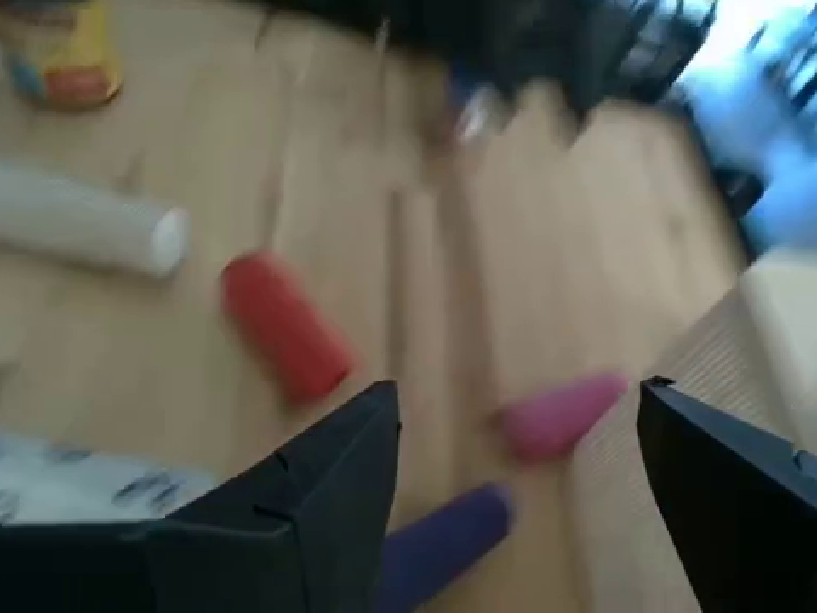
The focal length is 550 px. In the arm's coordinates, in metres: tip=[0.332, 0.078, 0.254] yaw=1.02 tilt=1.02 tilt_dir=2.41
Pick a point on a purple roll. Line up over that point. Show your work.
Purple roll: pixel (433, 550)
Spot straight below the gripper: (361, 601)
Error right in the picture ~ 0.034 m
Error up in the picture ~ 0.023 m
Picture right, in the arm's axes = (cos(yaw), sin(yaw)) = (cos(1.02), sin(1.02)) = (0.523, 0.852)
Picture up, in the arm's axes = (-sin(yaw), cos(yaw)) = (-0.852, 0.523)
Move = error right * picture right + error up * picture up = 0.034 * (0.523, 0.852) + 0.023 * (-0.852, 0.523) = (-0.002, 0.041) m
Target = tip + move = (0.332, 0.078) + (-0.002, 0.041) = (0.330, 0.119) m
Distance to move = sqrt((-0.002)**2 + 0.041**2) = 0.041 m
Lined up to begin with (within 0.02 m)? 0.041 >= 0.02, so no
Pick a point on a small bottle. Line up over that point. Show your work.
Small bottle: pixel (50, 33)
Spot straight below the gripper: (361, 601)
Error right in the picture ~ -0.263 m
Error up in the picture ~ 0.320 m
Picture right, in the arm's axes = (cos(yaw), sin(yaw)) = (cos(1.02), sin(1.02)) = (0.523, 0.852)
Picture up, in the arm's axes = (-sin(yaw), cos(yaw)) = (-0.852, 0.523)
Move = error right * picture right + error up * picture up = -0.263 * (0.523, 0.852) + 0.320 * (-0.852, 0.523) = (-0.410, -0.057) m
Target = tip + move = (0.332, 0.078) + (-0.410, -0.057) = (-0.078, 0.021) m
Distance to move = sqrt((-0.410)**2 + (-0.057)**2) = 0.414 m
Lined up to begin with (within 0.02 m)? 0.414 >= 0.02, so no
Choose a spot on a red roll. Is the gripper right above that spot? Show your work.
Red roll: pixel (300, 346)
Spot straight below the gripper: (361, 601)
Error right in the picture ~ -0.060 m
Error up in the picture ~ 0.136 m
Picture right, in the arm's axes = (cos(yaw), sin(yaw)) = (cos(1.02), sin(1.02)) = (0.523, 0.852)
Picture up, in the arm's axes = (-sin(yaw), cos(yaw)) = (-0.852, 0.523)
Move = error right * picture right + error up * picture up = -0.060 * (0.523, 0.852) + 0.136 * (-0.852, 0.523) = (-0.147, 0.020) m
Target = tip + move = (0.332, 0.078) + (-0.147, 0.020) = (0.185, 0.098) m
Distance to move = sqrt((-0.147)**2 + 0.020**2) = 0.148 m
Lined up (within 0.02 m)? 0.148 >= 0.02, so no
